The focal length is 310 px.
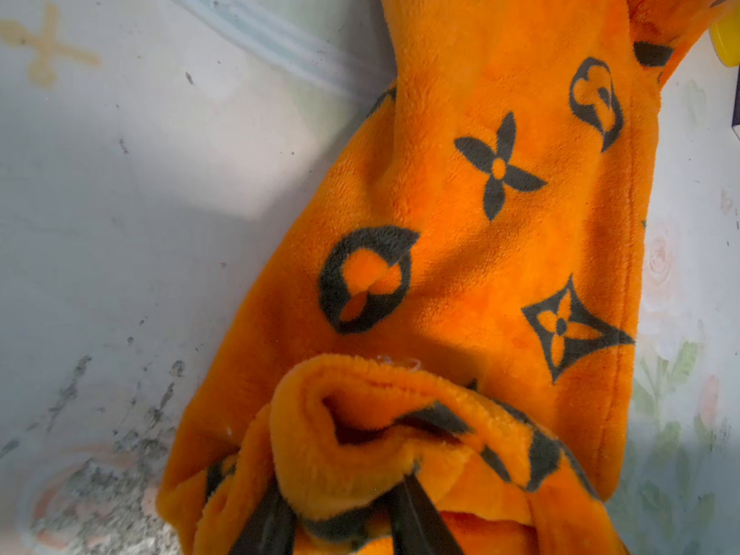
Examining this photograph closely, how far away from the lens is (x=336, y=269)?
107 millimetres

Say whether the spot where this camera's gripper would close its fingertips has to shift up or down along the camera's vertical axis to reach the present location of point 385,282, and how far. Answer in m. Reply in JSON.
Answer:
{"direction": "up", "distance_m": 0.052}

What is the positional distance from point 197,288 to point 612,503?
301mm

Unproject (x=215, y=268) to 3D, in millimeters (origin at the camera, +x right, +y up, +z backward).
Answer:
(-56, 3, -108)

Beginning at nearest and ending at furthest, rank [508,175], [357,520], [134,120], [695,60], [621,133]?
[357,520], [134,120], [508,175], [621,133], [695,60]

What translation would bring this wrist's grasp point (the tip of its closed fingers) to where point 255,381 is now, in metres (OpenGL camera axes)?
(-0.031, 0.021, -0.006)

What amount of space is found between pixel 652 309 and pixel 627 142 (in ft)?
0.466

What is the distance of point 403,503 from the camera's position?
0.074 metres

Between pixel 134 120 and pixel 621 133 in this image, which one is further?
pixel 621 133

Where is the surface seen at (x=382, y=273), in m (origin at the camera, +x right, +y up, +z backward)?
(0.004, 0.001, -0.114)

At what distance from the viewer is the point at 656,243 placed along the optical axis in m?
0.266

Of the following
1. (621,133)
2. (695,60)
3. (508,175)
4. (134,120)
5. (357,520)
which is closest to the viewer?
(357,520)

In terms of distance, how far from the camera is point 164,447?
0.099 metres

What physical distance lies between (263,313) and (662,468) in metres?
0.344

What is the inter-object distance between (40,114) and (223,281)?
69 mm

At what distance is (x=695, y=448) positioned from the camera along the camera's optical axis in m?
0.294

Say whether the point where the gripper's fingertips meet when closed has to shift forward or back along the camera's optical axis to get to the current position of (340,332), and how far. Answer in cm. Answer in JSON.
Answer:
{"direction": "forward", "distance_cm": 2.1}

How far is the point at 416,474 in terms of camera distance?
8.3 centimetres

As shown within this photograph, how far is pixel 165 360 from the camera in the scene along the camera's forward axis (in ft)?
0.327

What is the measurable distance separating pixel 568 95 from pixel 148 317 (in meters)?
0.215

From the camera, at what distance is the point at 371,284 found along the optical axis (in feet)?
0.373

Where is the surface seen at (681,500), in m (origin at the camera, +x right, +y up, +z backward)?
(0.266, -0.178, -0.280)

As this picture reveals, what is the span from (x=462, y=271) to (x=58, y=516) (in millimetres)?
160

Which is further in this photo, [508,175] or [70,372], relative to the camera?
[508,175]

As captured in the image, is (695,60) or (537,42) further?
(695,60)

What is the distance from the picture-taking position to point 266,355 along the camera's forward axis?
0.335 ft

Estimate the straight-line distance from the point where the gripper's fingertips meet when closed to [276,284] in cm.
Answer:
5.8
